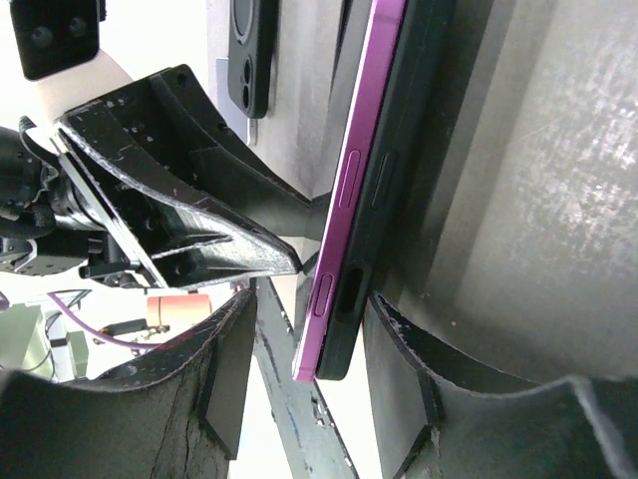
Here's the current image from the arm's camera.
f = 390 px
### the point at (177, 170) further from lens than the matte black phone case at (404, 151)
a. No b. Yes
b. Yes

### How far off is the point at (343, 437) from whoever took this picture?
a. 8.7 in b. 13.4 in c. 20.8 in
a. 8.7 in

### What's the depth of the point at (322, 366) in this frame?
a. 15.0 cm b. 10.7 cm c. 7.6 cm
a. 15.0 cm

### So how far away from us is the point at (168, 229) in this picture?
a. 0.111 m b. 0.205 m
b. 0.205 m

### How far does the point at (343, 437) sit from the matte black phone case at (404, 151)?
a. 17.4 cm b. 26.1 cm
a. 17.4 cm

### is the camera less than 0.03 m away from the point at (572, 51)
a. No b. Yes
a. No

